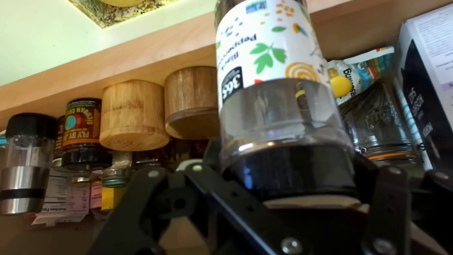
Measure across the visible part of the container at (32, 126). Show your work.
Actual size: about 13.9 cm
Edges: (21, 213), (33, 113)
Apparent size = sqrt((33 - 21)^2 + (213 - 113)^2) = 101 px
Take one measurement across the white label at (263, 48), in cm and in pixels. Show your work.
Actual size: about 6.3 cm
Edges: (216, 58), (315, 37)
Apparent size = sqrt((315 - 216)^2 + (58 - 37)^2) = 101 px
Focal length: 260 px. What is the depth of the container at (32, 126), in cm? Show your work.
Depth = focal length * actual size / apparent size = 260 * 13.9 / 101 = 35.8 cm
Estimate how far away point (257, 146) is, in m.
0.120
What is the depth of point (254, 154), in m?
0.118
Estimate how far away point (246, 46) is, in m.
0.150
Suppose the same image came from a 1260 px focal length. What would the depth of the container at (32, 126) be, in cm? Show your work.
Depth = focal length * actual size / apparent size = 1260 * 13.9 / 101 = 173.4 cm
